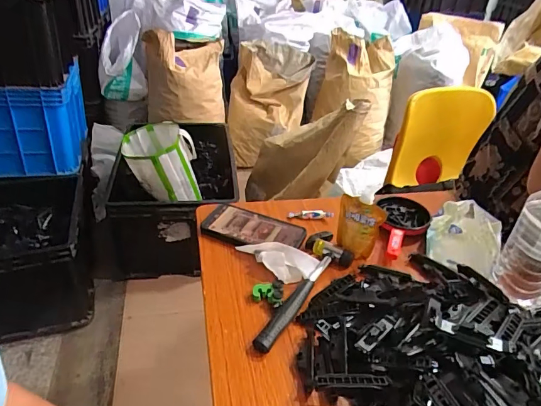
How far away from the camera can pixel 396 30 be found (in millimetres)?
2613

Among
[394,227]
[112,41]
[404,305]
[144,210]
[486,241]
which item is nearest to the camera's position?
[404,305]

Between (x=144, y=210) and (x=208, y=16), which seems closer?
(x=144, y=210)

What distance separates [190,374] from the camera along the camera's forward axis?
1215mm

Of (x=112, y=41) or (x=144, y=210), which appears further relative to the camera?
(x=112, y=41)

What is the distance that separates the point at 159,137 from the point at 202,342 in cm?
67.6

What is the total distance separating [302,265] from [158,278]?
975 millimetres

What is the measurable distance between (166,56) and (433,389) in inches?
66.08

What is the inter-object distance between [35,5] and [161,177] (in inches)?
23.99

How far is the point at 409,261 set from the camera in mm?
652

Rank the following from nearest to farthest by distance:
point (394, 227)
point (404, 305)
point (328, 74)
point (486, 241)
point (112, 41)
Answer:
point (404, 305) → point (486, 241) → point (394, 227) → point (328, 74) → point (112, 41)

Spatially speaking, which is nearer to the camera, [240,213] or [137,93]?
[240,213]

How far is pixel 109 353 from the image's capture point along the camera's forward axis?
122.0cm

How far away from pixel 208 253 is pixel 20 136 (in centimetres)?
107.8

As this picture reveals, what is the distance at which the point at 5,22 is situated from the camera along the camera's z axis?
120.7cm

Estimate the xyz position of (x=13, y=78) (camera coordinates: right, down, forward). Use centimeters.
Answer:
(-82.9, -40.0, 131.1)

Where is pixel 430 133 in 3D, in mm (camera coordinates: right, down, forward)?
(426, -186, 1120)

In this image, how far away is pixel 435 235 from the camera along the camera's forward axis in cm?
66.4

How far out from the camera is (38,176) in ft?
4.62

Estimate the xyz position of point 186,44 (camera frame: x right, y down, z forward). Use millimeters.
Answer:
(-427, -800, 2085)

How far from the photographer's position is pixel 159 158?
3.907 feet

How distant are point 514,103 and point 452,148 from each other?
0.43m

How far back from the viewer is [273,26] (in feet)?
7.25
